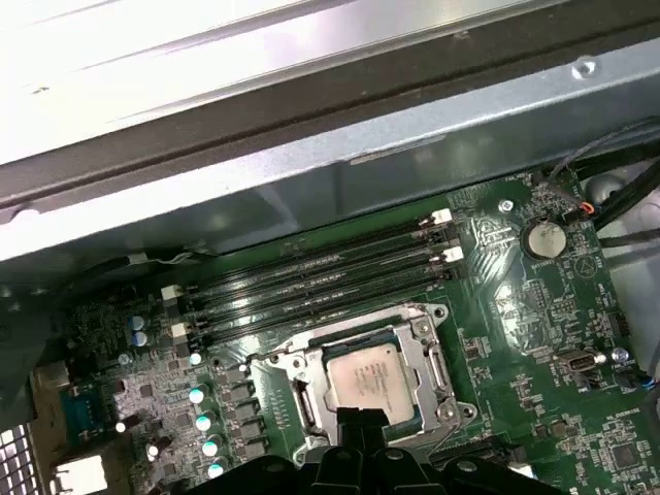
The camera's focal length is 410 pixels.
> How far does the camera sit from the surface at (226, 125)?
Approximately 8.0 cm
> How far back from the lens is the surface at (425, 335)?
Approximately 21.7 cm
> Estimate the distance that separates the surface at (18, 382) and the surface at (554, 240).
Approximately 26.8 cm
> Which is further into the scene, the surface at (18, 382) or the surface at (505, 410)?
The surface at (505, 410)
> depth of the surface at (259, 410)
Approximately 22.4 cm
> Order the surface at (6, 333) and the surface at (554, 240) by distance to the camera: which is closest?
The surface at (6, 333)
